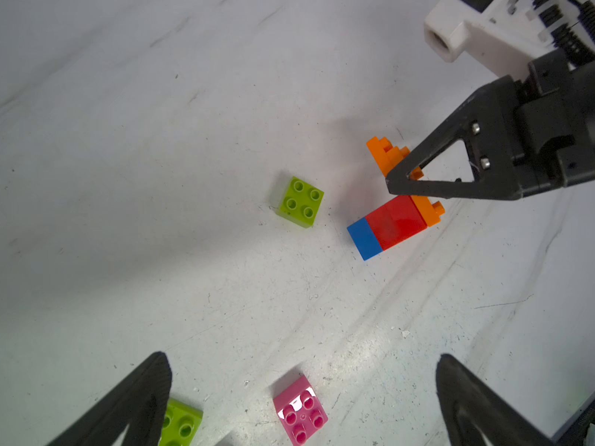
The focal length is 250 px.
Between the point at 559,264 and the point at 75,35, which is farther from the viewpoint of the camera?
the point at 559,264

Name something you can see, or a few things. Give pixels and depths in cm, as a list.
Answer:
- lime square brick [300,202]: 21.2 cm

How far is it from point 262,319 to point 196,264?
0.228 feet

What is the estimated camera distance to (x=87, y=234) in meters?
0.186

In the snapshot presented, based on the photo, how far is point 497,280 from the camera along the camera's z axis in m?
0.282

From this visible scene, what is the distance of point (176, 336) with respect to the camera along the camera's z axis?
194mm

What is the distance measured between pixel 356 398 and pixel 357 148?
222 millimetres

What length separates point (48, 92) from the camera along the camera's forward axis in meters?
0.190

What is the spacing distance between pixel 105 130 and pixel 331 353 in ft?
0.827

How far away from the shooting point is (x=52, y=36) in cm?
19.5

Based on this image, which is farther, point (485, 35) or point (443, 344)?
point (443, 344)

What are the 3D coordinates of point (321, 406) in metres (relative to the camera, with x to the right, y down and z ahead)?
(0.019, 0.136, 0.197)

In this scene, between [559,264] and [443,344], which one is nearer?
[443,344]

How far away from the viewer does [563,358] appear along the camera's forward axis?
296mm

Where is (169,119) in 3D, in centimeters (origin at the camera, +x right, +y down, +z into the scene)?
(-10.5, -8.0, 21.0)

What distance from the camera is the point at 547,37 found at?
0.151 metres

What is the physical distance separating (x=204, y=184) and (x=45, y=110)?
0.118 metres

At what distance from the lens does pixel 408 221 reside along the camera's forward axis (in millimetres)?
196
